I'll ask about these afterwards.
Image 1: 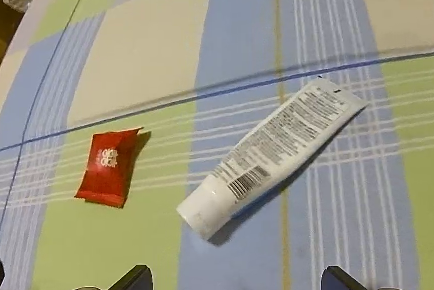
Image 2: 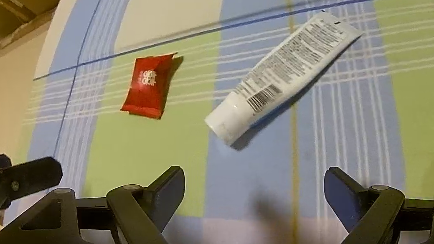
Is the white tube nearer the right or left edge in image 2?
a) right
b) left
a) right
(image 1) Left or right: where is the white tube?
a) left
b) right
b) right
